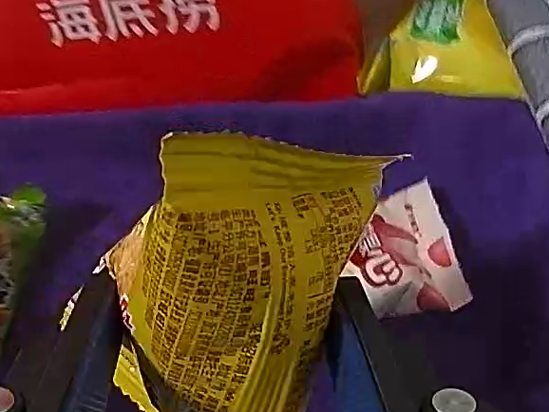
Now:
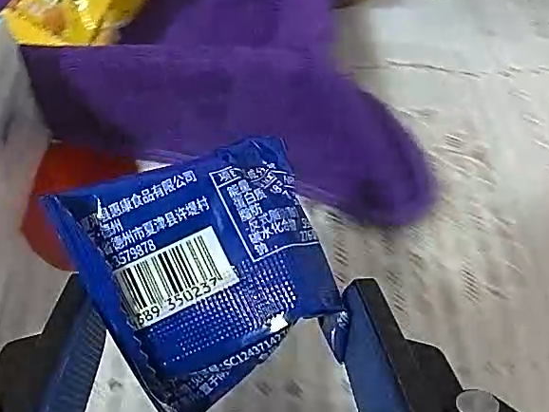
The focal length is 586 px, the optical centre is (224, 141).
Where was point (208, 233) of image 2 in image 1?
out of view
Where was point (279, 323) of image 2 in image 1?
out of view
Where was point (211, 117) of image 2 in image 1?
out of view
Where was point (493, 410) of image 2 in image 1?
on the gripper
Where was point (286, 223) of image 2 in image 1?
out of view
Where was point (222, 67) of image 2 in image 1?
out of view
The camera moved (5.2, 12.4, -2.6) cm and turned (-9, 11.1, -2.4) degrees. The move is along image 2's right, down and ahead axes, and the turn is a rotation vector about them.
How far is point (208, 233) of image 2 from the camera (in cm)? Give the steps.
Same point in image 1: out of view, so can't triangulate
Depth ≈ 11.8 cm
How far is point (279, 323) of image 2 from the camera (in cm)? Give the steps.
Same point in image 1: out of view, so can't triangulate
Depth ≈ 11.4 cm
